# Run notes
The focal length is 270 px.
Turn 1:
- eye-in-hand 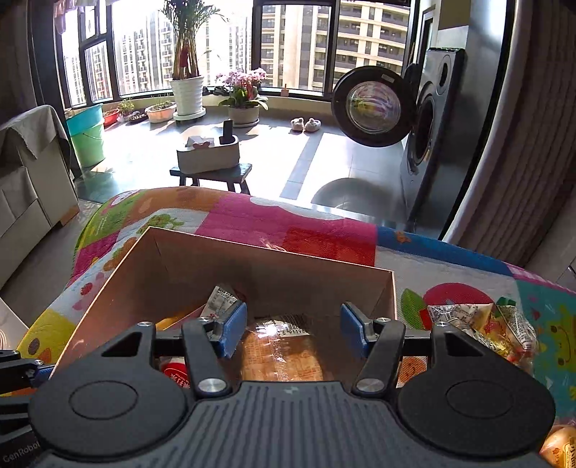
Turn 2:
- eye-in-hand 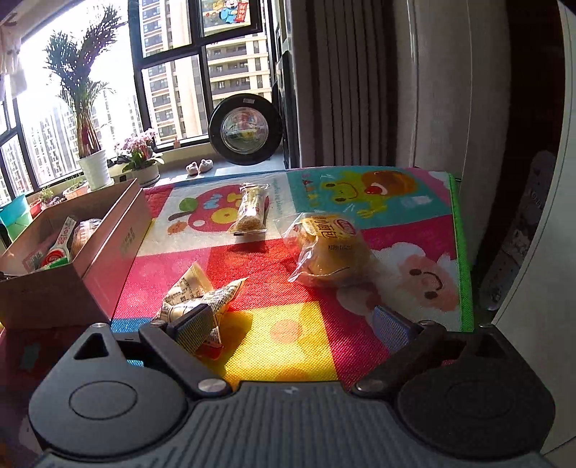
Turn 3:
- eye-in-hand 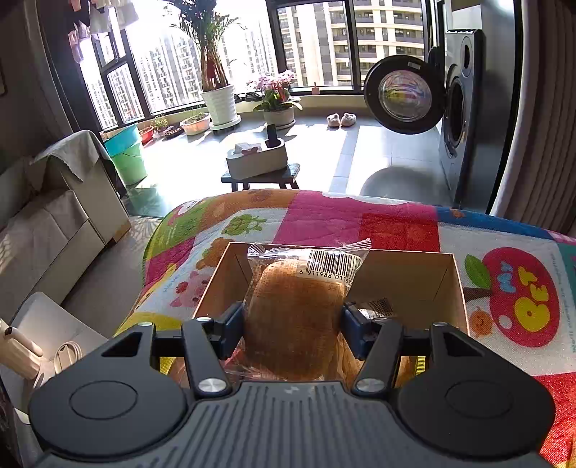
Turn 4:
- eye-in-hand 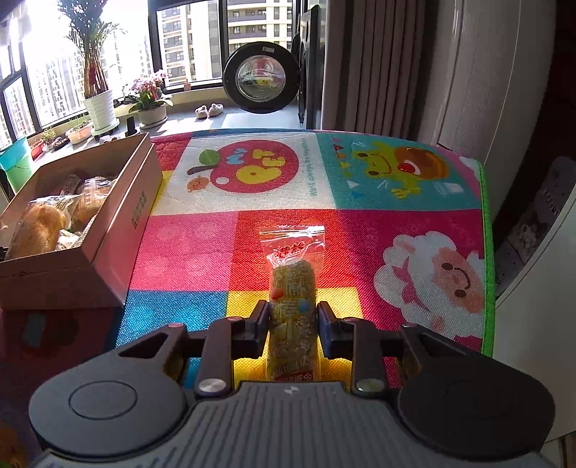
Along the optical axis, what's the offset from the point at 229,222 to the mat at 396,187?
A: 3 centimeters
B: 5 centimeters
B

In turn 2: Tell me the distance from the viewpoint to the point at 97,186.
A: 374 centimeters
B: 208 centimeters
B

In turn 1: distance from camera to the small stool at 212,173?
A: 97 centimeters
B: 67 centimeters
A

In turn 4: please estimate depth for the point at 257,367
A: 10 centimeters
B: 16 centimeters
B

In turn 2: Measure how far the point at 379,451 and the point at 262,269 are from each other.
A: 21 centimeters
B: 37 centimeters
A

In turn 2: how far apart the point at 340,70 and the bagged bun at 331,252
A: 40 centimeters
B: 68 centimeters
B

